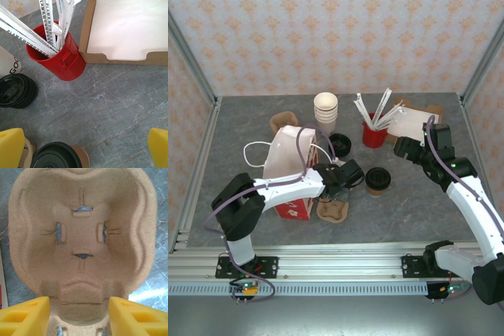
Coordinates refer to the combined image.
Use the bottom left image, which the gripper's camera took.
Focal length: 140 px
**Going 0.1 m along the direction the fingers point: short of the brown pulp cup carrier near (81,238) still? Write 1 for yes and 0 for no.**
0

